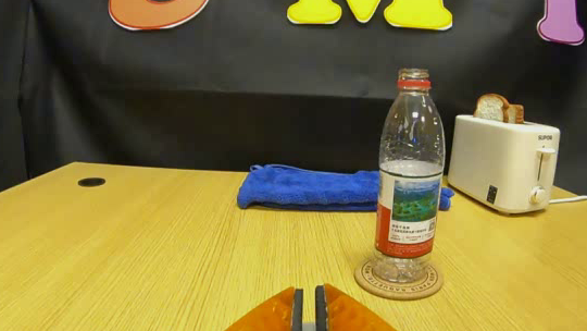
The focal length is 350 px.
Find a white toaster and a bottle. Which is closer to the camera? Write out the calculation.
White toaster: pixel (502, 168), depth ≈ 49.0 cm
Bottle: pixel (410, 144), depth ≈ 28.5 cm
Comparison: 28.5 < 49.0
Closer to the camera: bottle
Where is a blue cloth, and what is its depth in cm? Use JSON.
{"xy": [279, 187], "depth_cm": 53.9}
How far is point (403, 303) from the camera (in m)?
0.277
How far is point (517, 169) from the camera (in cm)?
47.4
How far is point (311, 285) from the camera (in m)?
0.305
